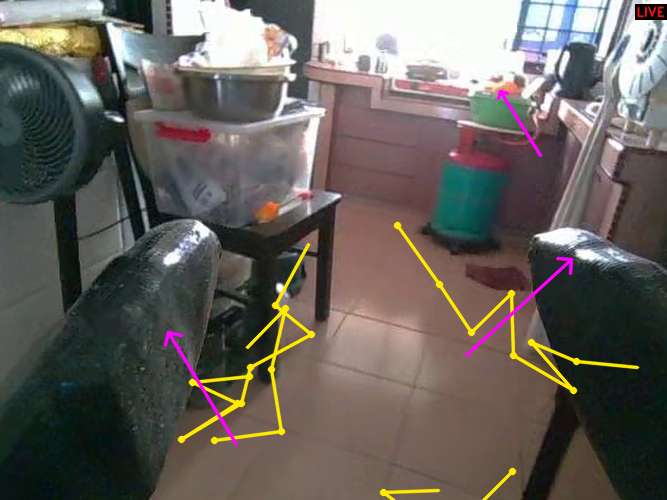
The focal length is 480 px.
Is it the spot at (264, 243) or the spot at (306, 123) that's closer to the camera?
the spot at (264, 243)
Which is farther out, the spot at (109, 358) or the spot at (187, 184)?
the spot at (187, 184)
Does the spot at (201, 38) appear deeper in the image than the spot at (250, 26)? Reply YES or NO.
YES
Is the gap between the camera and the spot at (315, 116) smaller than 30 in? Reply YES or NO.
NO
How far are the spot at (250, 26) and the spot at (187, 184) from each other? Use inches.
16.0 in
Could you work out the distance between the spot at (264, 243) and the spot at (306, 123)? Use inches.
15.2 in
